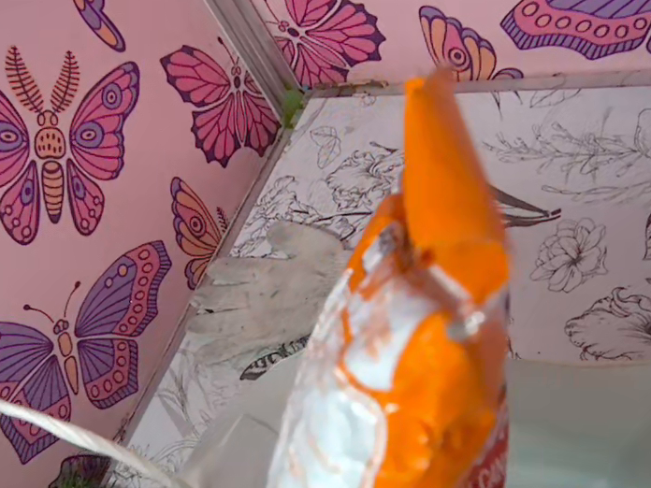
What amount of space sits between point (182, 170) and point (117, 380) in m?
0.238

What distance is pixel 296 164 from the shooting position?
2.439 feet

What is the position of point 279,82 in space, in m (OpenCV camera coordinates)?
(-0.061, -0.185, 0.829)

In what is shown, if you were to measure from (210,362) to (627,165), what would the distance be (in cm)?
40.7

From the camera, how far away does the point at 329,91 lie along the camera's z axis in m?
0.813

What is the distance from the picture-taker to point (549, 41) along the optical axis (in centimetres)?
63.8

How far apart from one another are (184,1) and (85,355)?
1.246 ft

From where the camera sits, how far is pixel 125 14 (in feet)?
2.207

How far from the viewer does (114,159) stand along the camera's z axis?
2.200 feet

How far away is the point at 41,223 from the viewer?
1.994 ft

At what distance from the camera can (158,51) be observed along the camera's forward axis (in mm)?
708

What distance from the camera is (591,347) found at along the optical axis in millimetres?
468

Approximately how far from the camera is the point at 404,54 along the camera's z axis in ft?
2.390

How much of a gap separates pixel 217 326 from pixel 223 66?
308mm

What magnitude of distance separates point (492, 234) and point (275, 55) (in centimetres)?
77.3

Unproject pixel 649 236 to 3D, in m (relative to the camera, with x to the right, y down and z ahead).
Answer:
(0.243, -0.002, 0.497)

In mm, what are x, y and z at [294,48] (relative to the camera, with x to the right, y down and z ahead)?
(-41, -215, 800)
